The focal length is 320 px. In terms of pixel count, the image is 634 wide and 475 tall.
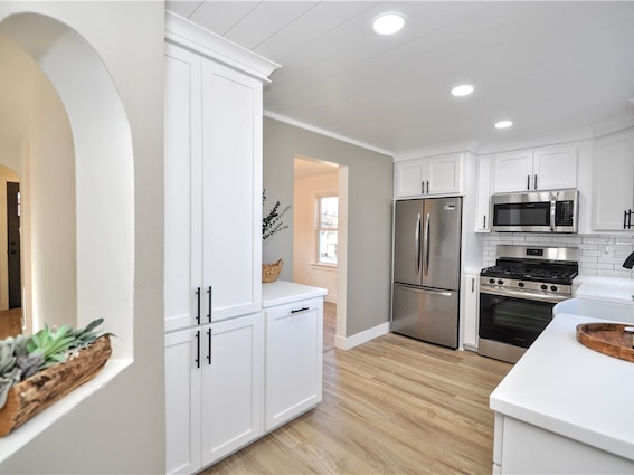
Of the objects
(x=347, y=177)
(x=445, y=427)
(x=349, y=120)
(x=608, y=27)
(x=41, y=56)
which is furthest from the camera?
(x=347, y=177)

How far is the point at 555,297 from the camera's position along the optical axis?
3.11m

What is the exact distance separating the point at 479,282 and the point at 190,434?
127 inches

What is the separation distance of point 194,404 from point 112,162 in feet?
4.19

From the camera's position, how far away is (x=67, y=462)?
0.85 meters

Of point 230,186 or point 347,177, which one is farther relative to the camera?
point 347,177

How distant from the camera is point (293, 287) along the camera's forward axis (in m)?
2.46

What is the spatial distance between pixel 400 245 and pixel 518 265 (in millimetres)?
1352

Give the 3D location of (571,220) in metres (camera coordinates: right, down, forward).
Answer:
(2.55, -0.17, 3.25)

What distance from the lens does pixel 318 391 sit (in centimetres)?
245

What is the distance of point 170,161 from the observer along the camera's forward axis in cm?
157

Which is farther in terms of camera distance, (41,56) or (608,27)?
(608,27)

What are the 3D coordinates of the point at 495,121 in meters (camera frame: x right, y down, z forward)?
(1.65, -1.07, 2.98)

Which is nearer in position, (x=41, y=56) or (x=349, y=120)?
(x=41, y=56)

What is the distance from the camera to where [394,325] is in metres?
4.26

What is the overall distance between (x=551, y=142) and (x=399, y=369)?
9.32 feet

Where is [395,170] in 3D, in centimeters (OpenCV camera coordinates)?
(104, -89, 428)

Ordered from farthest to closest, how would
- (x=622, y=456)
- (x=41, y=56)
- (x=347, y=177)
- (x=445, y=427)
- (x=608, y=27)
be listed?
(x=347, y=177), (x=445, y=427), (x=608, y=27), (x=41, y=56), (x=622, y=456)

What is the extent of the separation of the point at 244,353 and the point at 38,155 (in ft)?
5.72

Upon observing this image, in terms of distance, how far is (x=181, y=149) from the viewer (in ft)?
5.28

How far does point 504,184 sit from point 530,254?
856 millimetres

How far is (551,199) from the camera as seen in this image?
11.0 feet

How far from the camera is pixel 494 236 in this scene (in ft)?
13.2
